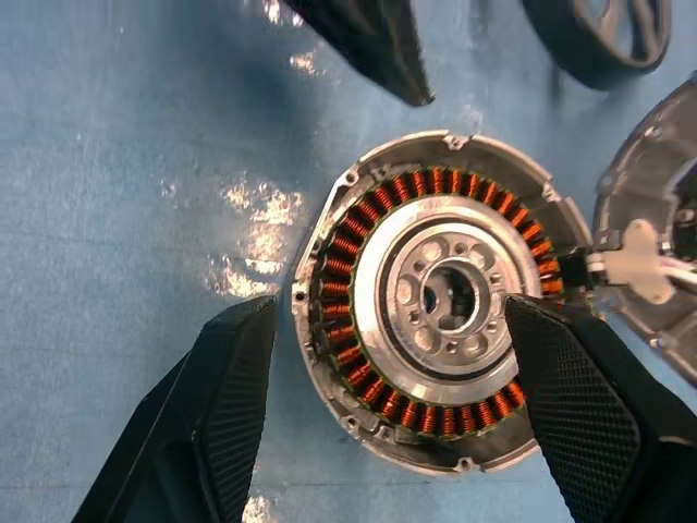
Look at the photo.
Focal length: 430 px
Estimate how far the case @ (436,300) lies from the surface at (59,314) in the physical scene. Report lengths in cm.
Around 10.8 cm.
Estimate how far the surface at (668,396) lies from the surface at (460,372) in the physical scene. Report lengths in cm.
Around 6.0 cm.
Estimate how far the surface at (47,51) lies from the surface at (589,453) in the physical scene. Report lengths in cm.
Around 16.8 cm.
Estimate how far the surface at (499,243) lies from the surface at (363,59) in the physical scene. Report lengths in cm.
Around 6.8 cm.
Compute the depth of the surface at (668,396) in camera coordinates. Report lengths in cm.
Around 6.3 cm.
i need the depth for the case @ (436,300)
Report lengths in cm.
Around 12.3 cm.
